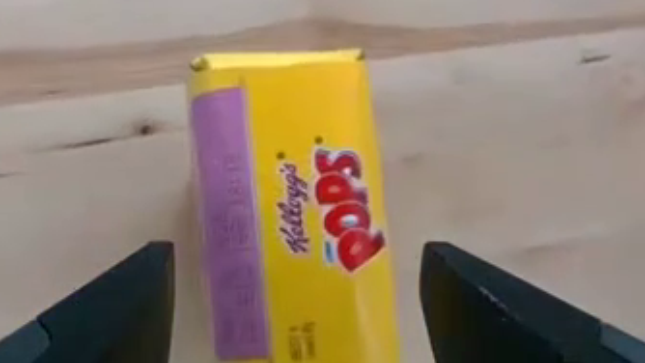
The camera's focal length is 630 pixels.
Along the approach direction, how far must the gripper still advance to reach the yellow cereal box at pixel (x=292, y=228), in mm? 22
